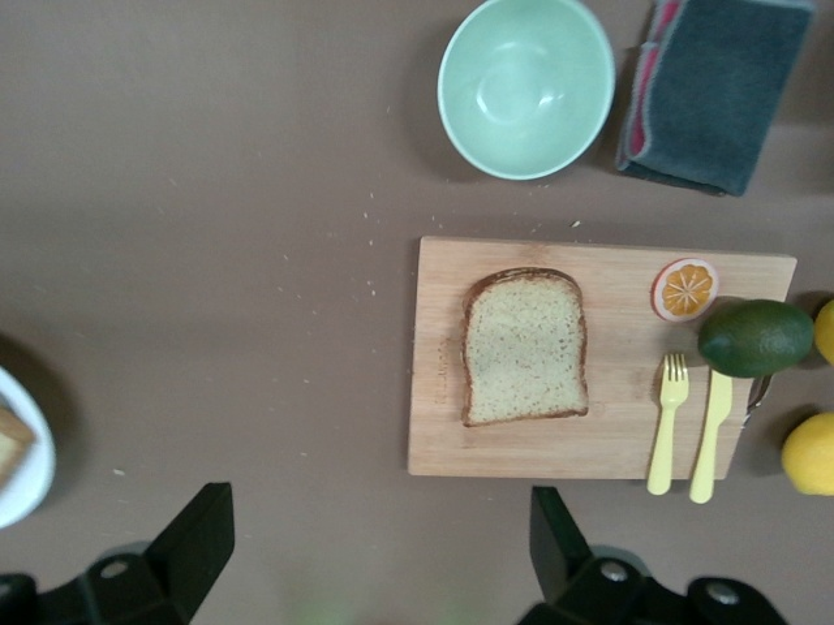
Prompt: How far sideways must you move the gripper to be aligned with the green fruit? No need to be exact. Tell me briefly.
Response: 11 in right, roughly.

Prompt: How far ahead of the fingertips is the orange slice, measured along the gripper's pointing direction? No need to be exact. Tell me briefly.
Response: 11 in.

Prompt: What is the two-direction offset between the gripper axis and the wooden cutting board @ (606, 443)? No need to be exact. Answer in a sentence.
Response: It's 8 in right and 4 in down in the gripper's frame.

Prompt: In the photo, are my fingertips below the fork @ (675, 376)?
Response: Yes.

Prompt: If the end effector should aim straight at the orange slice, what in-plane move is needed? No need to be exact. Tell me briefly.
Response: Correction is 10 in right and 2 in up.

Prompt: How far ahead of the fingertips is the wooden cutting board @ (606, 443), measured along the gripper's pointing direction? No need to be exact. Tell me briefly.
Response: I'd say 13 in.

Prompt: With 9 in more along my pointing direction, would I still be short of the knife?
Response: Yes

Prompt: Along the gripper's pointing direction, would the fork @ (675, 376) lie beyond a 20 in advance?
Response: No

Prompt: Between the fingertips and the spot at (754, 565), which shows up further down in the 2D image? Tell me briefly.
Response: In the 2D image, the spot at (754, 565) appears further down.

